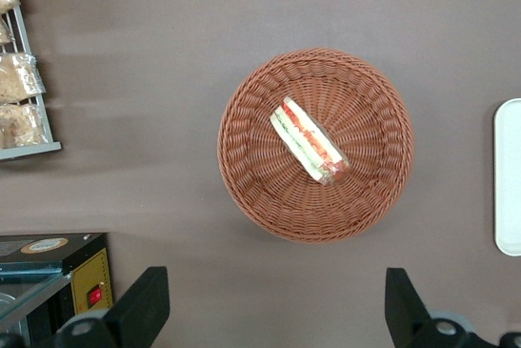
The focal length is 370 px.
[request] Would cropping away the right half of this picture keep the part of the basket located at (381, 112) in view?
[reply] no
[request] Which of the basket located at (381, 112) or the sandwich located at (310, 143) would be the wrong answer to 'which is bigger in real life?'
[reply] the sandwich
[request] If a claw at its widest opening fit the basket located at (381, 112) with no room to spare, could it pick up the sandwich located at (310, 143)?
[reply] yes
